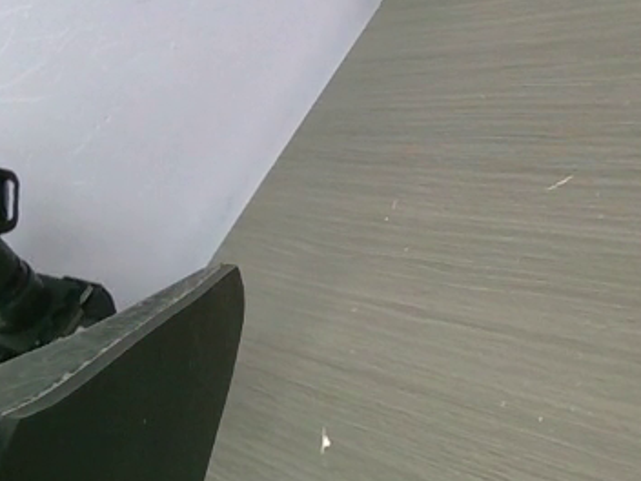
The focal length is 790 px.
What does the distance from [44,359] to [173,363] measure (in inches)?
0.90

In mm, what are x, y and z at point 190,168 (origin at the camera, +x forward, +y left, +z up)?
(1015, 154, 90)

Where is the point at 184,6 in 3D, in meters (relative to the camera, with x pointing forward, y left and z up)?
(0.979, 0.158, 0.282)

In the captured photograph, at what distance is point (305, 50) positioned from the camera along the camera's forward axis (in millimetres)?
1092

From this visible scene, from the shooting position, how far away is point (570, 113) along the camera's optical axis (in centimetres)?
69.6

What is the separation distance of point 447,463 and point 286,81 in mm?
647

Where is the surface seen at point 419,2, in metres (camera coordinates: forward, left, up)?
(1.000, -0.130, 0.307)

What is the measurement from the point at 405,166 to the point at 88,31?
386 mm

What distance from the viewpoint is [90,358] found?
0.107 m

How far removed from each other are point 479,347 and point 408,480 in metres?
0.113

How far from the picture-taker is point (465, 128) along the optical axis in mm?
786

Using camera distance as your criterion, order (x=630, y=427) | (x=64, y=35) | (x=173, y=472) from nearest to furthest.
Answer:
(x=173, y=472) → (x=630, y=427) → (x=64, y=35)

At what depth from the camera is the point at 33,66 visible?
2.923 ft

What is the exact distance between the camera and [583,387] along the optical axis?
0.531 metres

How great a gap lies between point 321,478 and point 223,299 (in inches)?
20.80

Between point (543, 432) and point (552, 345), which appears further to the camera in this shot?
point (552, 345)

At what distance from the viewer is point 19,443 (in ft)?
0.284

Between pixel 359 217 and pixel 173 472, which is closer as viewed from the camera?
pixel 173 472

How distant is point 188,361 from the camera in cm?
13.3

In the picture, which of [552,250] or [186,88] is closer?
[552,250]

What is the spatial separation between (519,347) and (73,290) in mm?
428

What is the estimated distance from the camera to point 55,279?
791 mm

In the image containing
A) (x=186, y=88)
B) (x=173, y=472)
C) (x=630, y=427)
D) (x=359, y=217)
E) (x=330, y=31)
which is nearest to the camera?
(x=173, y=472)
